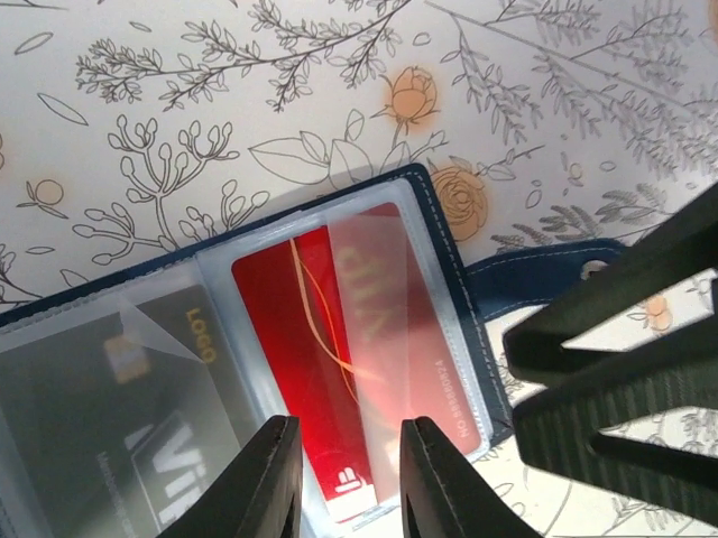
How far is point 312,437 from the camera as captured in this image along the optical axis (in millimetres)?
143

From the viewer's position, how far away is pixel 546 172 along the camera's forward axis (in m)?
0.19

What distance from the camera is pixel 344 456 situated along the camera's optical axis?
0.15 m

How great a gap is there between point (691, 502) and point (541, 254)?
99mm

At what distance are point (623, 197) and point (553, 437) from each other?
131 mm

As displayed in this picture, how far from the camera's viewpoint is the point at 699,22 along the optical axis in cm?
21.4

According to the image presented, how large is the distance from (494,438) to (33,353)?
0.15 meters

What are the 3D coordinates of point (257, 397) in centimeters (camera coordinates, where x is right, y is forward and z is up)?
(-2.9, 13.8, -3.7)

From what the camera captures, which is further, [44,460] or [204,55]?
[204,55]

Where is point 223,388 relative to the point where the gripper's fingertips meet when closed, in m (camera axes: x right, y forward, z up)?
(-0.037, 0.039, 0.001)

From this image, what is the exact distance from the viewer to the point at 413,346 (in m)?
0.16

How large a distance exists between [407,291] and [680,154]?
14.5 cm

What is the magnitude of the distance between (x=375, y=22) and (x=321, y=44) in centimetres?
2.1

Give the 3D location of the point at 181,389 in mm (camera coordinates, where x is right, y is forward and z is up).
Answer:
(-49, 131, -33)

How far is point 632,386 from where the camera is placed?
0.312 ft

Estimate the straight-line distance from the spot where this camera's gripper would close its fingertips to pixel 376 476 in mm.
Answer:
62

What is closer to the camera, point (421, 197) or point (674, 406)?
point (674, 406)

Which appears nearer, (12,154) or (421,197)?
(12,154)

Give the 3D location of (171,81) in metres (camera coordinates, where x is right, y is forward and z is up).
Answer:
(-0.055, 0.139, 0.055)

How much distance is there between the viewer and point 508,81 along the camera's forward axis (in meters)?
0.18

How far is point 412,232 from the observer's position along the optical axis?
15.7cm

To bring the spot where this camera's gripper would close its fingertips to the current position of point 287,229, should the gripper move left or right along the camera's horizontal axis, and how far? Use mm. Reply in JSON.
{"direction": "left", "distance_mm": 20}

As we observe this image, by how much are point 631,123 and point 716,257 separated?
3.94 inches

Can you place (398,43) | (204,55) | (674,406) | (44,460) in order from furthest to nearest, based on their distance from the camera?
(398,43), (204,55), (44,460), (674,406)

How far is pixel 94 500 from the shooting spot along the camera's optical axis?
0.12 meters

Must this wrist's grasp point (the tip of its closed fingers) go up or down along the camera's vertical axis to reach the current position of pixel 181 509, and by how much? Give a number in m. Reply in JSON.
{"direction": "down", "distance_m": 0.030}

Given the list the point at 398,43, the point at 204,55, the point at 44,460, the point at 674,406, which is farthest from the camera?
the point at 398,43
